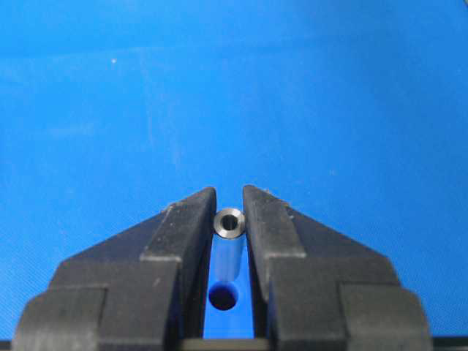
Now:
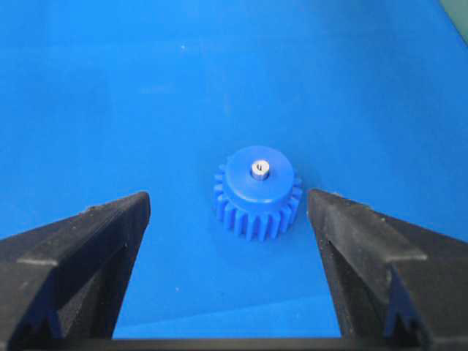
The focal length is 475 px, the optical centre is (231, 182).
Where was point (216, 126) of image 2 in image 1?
[161, 188]
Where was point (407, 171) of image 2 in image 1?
[431, 248]
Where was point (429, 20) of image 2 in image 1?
[445, 12]
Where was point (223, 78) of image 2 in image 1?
[171, 109]
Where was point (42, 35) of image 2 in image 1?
out of view
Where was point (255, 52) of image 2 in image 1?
[215, 66]
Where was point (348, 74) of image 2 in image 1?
[343, 96]
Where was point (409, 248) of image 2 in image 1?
on the gripper
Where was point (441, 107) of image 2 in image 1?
out of view
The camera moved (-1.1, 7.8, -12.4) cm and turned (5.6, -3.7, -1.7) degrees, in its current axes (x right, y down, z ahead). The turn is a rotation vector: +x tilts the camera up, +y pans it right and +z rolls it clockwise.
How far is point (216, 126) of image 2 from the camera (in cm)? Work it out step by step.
In image 1: (161, 188)
Lens distortion: small
With the camera's turn undone = (161, 188) rotated by (-5.6, 3.7, 1.7) degrees = (191, 233)
Disparity in y = 233 − 126 = 107 px
Pixels from centre = 233 − 182 = 51 px
Depth = (focal length × move down − pixels from centre × move ahead) ÷ disparity = (475 × 7.8 − 51 × (-12.4)) ÷ 107 = (3705 − (-632.4)) ÷ 107 = 4337.4 ÷ 107 = 40.5 cm
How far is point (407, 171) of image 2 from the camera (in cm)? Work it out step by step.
In image 1: (431, 248)
Lens distortion: small
With the camera's turn undone = (431, 248) rotated by (-5.6, 3.7, 1.7) degrees = (470, 306)
Disparity in y = 306 − 171 = 135 px
Pixels from centre = 306 − 182 = 124 px
Depth = (focal length × move down − pixels from centre × move ahead) ÷ disparity = (475 × 7.8 − 124 × (-12.4)) ÷ 135 = (3705 − (-1537.6)) ÷ 135 = 5242.6 ÷ 135 = 38.8 cm
